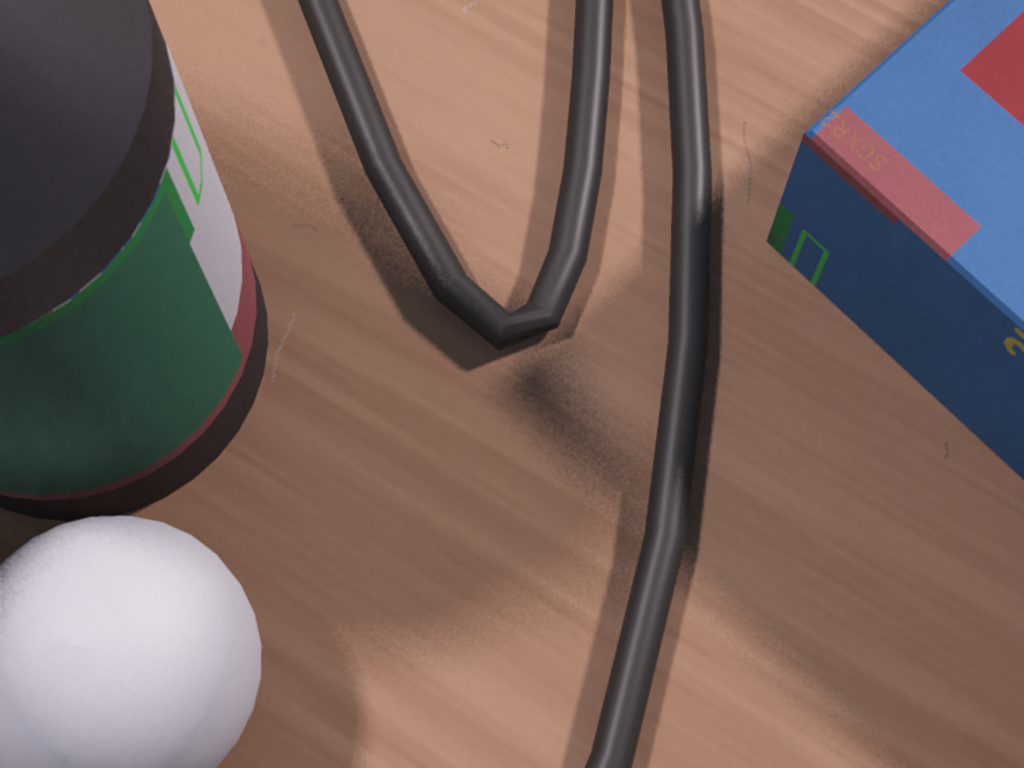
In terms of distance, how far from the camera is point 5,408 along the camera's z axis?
0.771ft

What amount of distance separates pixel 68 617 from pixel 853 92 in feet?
0.458

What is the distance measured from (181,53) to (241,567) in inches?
3.81

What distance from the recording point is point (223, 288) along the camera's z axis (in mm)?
262

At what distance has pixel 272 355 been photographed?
0.995 ft

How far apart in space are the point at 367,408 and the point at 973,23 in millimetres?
117

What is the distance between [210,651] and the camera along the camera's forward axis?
9.90 inches

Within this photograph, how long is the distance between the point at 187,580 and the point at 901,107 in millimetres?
128

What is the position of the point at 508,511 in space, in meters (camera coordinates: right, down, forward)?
(-0.001, 0.021, 0.295)

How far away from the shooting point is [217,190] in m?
0.255

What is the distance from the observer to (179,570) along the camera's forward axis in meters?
0.254

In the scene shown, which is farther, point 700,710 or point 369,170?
point 369,170

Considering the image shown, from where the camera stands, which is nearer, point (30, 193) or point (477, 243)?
point (30, 193)

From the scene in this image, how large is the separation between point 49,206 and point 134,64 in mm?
20

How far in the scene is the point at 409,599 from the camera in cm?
29.0

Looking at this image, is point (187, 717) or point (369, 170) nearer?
point (187, 717)

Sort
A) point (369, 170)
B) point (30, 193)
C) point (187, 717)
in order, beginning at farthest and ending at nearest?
1. point (369, 170)
2. point (187, 717)
3. point (30, 193)

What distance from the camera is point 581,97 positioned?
0.311 metres

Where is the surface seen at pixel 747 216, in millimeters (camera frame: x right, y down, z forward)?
(42, -30, 311)

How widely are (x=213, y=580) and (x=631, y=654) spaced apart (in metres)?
0.068

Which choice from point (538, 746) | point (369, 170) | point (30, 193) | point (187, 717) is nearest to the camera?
point (30, 193)

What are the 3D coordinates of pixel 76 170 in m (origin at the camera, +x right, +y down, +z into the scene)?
(-0.050, -0.024, 0.200)

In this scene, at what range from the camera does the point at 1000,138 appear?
266 millimetres
